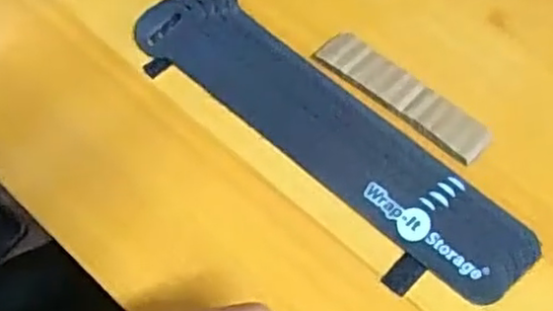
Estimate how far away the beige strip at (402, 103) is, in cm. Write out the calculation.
Edges: (326, 41), (482, 150)
Real size ≈ 8.5 cm
Apparent size = √((482 - 326)² + (150 - 41)²) = 190 px
Focal length ≈ 690 px
Distance = focal length · real size / apparent size = 690 · 8.5 / 190 = 30.9 cm
